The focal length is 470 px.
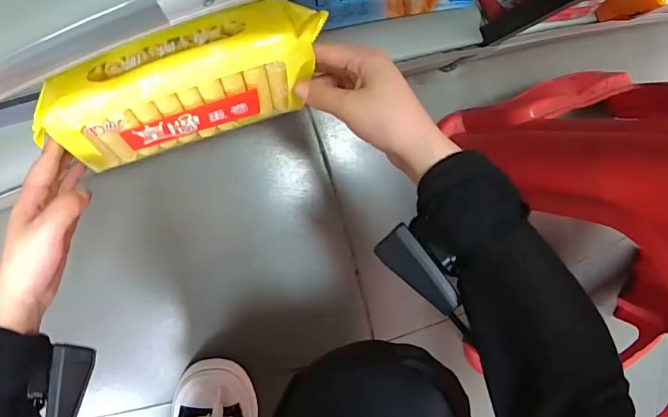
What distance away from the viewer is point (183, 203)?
0.541 m

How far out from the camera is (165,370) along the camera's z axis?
555 millimetres

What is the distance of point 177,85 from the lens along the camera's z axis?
30.2 cm

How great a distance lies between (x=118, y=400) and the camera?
1.769 ft

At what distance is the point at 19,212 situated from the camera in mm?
266

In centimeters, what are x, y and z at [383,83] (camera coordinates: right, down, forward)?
(3.8, -8.5, 31.5)

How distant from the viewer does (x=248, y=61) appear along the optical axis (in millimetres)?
303

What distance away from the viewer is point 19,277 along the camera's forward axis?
25.2 centimetres

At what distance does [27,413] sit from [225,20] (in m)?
0.318

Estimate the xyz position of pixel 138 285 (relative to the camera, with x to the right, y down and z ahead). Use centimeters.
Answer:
(-24.0, 9.6, 53.4)

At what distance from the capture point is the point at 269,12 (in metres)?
0.315

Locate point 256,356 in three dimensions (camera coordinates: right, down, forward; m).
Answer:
(-0.096, 0.194, 0.584)

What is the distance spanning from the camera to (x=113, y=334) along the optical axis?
528mm
